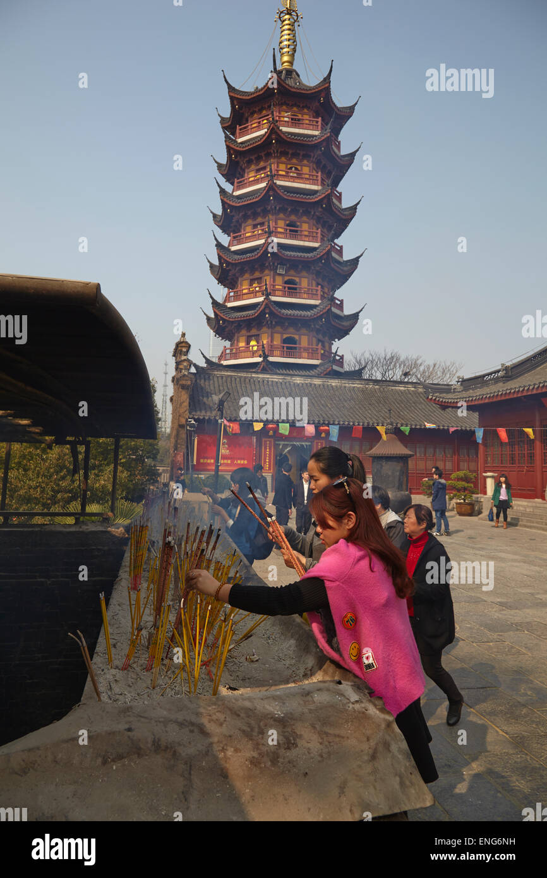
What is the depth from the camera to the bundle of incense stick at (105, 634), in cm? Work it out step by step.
Edge pixels: (101, 592), (111, 667)
True size parallel to the image plane ≈ 32.7 cm
Apparent size = √((111 - 101)² + (667 - 592)²) = 76 px
Focal length ≈ 500 px
Distance from the camera = focal length × true size / apparent size = 500 × 32.7 / 76 = 215.1 cm
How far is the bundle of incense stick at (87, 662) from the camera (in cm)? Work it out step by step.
Edge pixels: (70, 632), (101, 701)
True size parallel to the image plane ≈ 26.4 cm
Apparent size = √((101 - 70)² + (701 - 632)²) = 76 px
Distance from the camera = focal length × true size / apparent size = 500 × 26.4 / 76 = 173.7 cm
